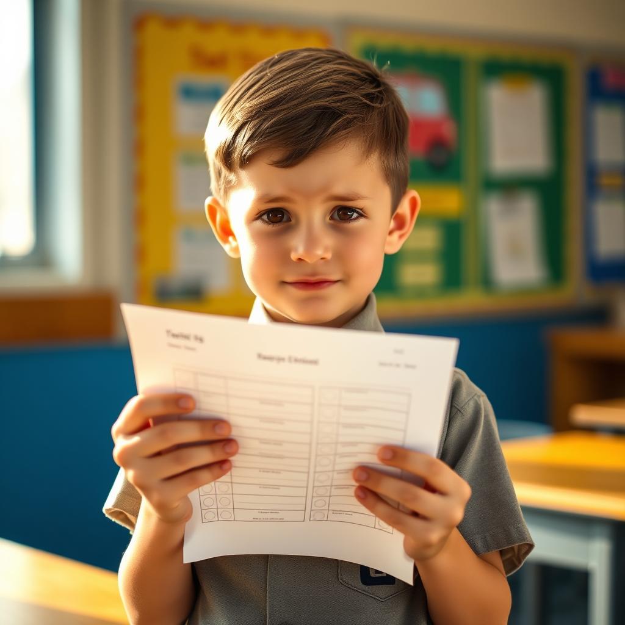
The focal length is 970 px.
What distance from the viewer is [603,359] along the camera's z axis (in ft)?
13.3

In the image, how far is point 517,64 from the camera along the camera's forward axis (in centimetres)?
408

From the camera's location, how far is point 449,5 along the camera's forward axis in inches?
151

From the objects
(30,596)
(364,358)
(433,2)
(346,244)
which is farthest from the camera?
(433,2)

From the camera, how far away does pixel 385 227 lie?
95 cm

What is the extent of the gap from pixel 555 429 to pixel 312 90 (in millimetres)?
3441

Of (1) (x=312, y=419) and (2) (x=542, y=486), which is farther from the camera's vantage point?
(2) (x=542, y=486)

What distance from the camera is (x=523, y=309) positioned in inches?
163

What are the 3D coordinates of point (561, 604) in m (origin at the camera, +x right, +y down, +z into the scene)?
(0.55, 0.65, 2.16)

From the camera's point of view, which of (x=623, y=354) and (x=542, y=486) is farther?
(x=623, y=354)

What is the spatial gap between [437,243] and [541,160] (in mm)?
686

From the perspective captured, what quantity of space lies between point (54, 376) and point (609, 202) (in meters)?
2.73

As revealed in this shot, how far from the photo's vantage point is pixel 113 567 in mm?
2928

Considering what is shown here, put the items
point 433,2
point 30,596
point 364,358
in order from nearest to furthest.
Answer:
1. point 364,358
2. point 30,596
3. point 433,2

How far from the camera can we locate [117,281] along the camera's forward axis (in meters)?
3.01

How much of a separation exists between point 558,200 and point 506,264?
433 millimetres

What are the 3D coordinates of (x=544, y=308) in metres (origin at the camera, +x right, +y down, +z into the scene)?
(1.01, -0.02, 4.22)

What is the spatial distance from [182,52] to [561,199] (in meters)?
1.93

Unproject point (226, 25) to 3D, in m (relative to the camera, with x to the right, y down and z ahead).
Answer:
(-0.29, -0.95, 3.21)

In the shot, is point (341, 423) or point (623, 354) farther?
point (623, 354)

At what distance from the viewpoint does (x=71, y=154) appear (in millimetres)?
2932

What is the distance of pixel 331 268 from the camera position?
886 millimetres

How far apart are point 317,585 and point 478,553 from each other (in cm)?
16
